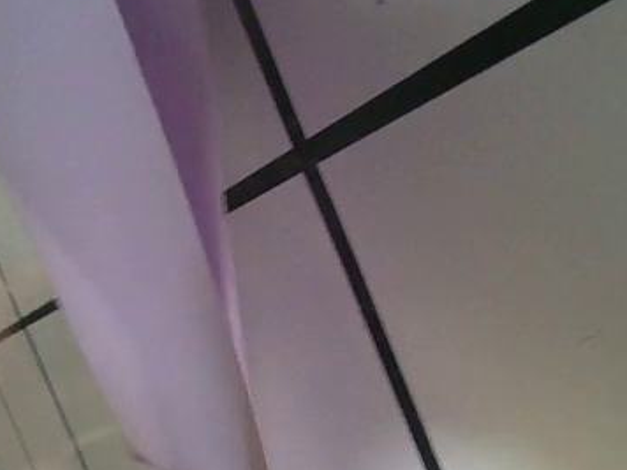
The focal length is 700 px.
What's the depth to the surface at (113, 20)? -> Approx. 0.137 m
Need depth of the surface at (99, 11) from the camera. -> Approx. 0.140 m
How far away from the viewer does the surface at (177, 92) sit? -> Approx. 0.127 m
